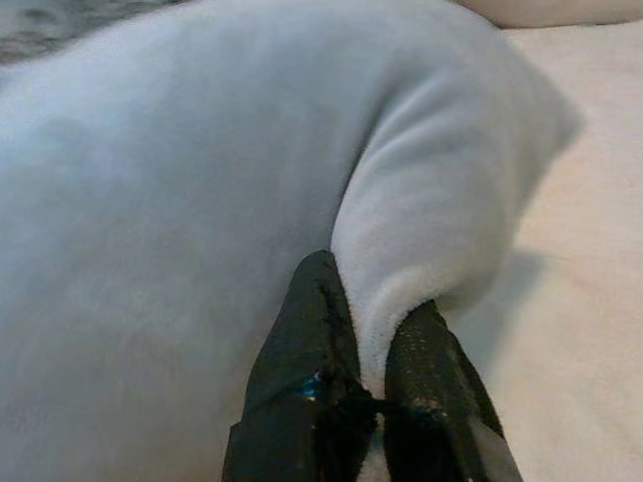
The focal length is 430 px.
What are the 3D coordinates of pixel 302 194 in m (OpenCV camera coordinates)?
(-0.005, -0.011, 0.107)

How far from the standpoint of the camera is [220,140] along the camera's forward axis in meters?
0.108

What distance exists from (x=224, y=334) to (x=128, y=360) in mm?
19

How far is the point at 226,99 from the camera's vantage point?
0.112 m

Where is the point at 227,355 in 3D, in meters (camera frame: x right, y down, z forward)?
(-0.019, 0.023, 0.088)

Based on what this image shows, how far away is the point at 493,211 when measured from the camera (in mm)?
102

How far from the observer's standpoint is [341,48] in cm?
12.1

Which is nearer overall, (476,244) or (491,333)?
(476,244)

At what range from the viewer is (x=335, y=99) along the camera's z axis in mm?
116

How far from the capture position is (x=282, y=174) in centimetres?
10.8

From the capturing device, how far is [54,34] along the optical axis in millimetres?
318

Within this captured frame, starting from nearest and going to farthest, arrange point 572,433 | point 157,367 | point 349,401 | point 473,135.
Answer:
point 349,401 → point 157,367 → point 473,135 → point 572,433

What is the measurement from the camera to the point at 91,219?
9.2cm

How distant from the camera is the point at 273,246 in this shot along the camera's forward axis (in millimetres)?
101

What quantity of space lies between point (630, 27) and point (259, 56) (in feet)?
3.488

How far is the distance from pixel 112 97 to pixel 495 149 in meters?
0.098

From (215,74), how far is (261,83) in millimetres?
12

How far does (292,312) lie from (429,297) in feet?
0.078

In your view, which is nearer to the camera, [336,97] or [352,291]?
[352,291]

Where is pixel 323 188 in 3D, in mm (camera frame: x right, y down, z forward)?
(0, -13, 108)

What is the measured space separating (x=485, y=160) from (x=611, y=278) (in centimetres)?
35.0

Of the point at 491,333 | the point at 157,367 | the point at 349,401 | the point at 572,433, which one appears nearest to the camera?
the point at 349,401

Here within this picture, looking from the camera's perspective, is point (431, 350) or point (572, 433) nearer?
point (431, 350)
